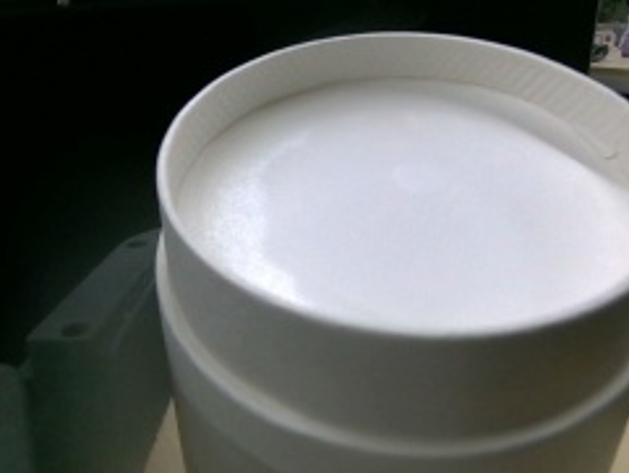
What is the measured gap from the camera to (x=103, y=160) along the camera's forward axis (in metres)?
1.197

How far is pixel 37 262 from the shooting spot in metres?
1.214

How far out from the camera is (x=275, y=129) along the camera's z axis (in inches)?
3.45

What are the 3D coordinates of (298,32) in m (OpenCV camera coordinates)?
(-0.035, -0.465, 1.287)

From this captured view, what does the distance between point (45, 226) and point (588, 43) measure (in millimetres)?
1234

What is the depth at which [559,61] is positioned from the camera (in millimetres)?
1263

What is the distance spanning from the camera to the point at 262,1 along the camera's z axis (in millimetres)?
1244

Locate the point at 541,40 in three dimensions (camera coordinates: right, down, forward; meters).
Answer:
(0.522, -0.451, 1.271)

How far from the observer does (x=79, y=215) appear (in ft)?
3.979

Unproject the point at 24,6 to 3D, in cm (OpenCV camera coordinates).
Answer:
(-53.9, -42.9, 106.4)

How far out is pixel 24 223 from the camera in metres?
1.175

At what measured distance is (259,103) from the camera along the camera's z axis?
0.091m

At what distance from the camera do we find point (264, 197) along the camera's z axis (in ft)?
0.253

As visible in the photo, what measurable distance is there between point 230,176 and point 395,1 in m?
1.443
